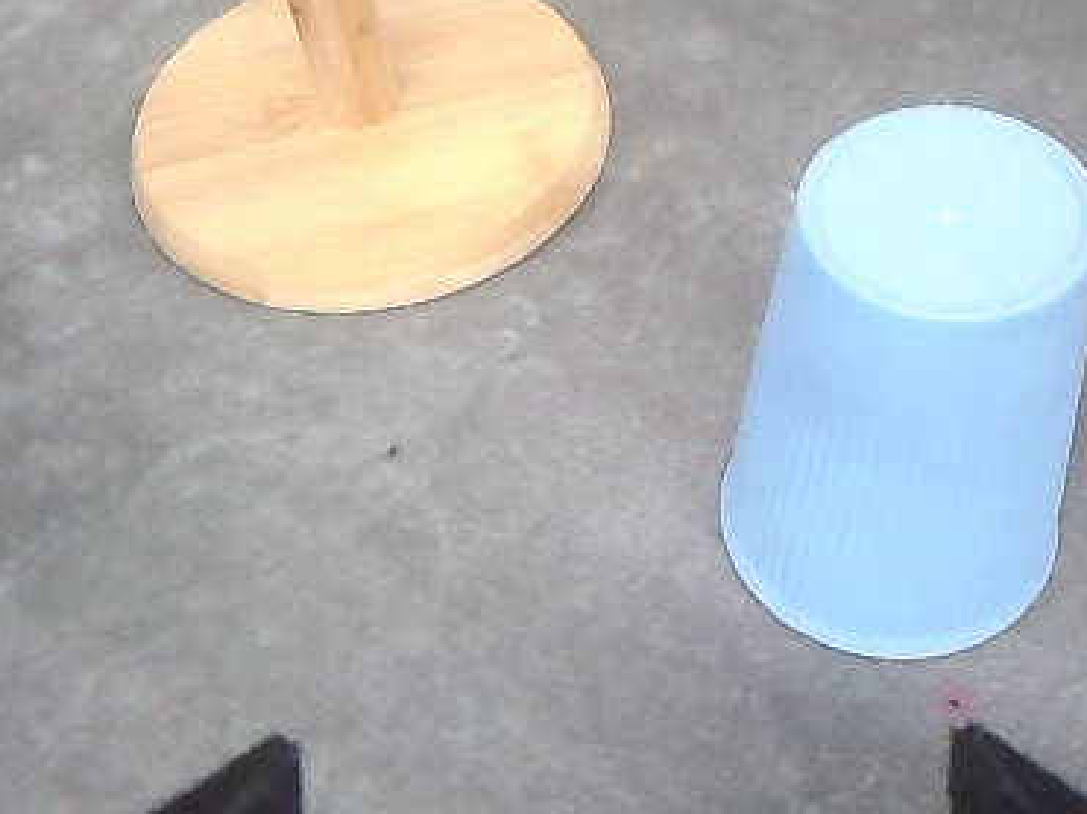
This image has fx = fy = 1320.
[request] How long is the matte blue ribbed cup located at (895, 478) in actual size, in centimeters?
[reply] My estimate is 12.5 cm.
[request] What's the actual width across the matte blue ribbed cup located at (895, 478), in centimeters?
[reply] Approximately 6.6 cm.
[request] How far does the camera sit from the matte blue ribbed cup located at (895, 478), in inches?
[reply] 10.6 in.
